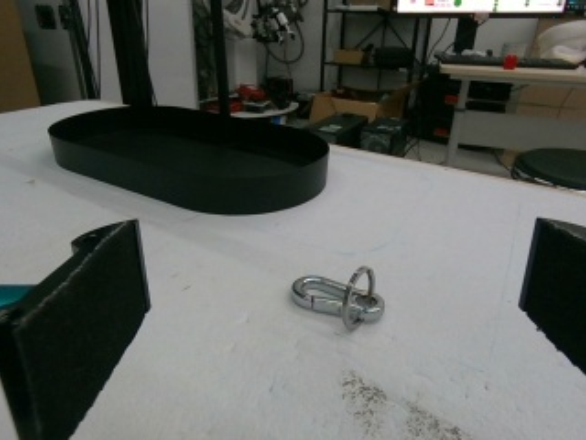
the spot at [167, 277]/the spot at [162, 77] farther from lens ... spot at [162, 77]
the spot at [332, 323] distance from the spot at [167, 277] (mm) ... 95
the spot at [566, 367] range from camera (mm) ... 169
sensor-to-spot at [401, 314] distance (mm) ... 198
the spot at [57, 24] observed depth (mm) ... 1887
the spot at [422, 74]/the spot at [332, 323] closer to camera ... spot at [332, 323]
